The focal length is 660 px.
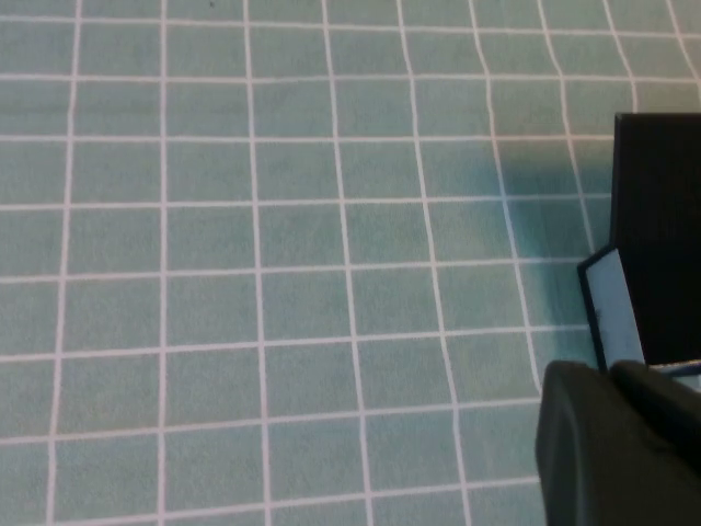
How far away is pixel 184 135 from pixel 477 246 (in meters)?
0.171

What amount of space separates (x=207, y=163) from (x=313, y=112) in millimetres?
68

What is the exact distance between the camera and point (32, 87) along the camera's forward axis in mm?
362

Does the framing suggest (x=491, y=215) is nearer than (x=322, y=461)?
No

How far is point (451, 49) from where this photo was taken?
406mm

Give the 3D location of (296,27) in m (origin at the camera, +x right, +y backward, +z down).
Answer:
(-0.030, -0.398, -0.146)

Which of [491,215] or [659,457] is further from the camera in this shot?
[491,215]

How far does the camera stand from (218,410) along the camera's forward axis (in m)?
0.316

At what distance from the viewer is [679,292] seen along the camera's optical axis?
0.318m

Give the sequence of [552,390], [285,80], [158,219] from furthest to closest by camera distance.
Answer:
1. [285,80]
2. [158,219]
3. [552,390]

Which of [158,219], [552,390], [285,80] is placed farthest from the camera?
[285,80]

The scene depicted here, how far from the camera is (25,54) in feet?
1.210

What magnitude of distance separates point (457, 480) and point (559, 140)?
0.674 ft

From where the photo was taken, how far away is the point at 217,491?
303 millimetres

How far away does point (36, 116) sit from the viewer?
0.357 metres

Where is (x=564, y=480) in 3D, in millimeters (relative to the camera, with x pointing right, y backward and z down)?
(32, -98, 31)

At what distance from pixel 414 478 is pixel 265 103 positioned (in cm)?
21.8

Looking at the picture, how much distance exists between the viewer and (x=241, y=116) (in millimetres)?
372

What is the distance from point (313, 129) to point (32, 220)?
155 mm

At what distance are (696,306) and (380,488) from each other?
0.567ft

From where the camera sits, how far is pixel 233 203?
35.4 centimetres

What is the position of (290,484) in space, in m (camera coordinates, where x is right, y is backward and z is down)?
(-0.026, -0.308, 0.099)

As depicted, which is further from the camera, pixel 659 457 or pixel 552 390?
pixel 552 390
